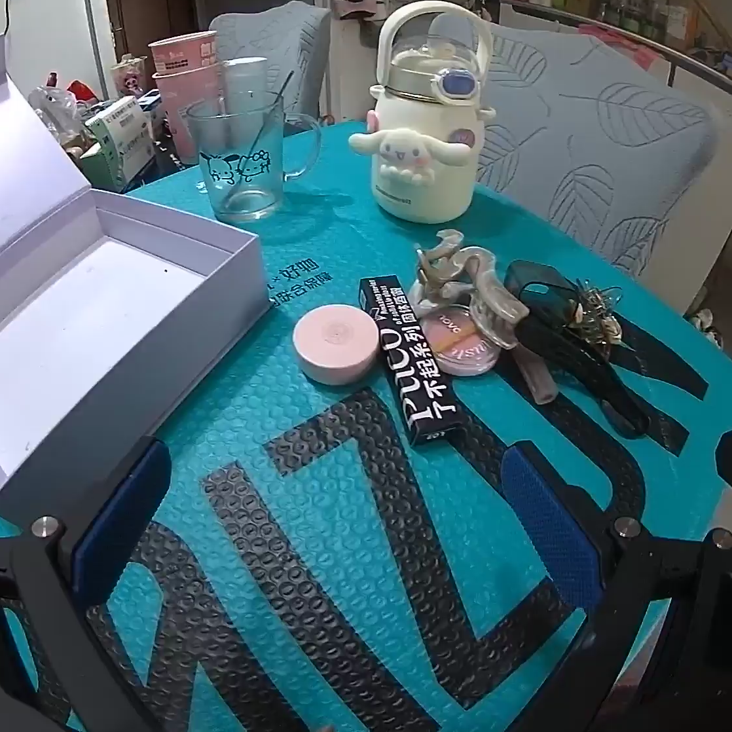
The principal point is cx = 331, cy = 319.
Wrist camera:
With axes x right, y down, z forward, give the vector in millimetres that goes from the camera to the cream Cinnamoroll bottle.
(70, -134, 272)
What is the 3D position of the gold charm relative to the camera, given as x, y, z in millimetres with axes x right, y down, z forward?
(183, -7, 230)
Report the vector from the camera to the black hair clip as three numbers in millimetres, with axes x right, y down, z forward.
(159, 26, 210)
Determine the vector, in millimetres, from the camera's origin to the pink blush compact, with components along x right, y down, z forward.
(82, 12, 236)
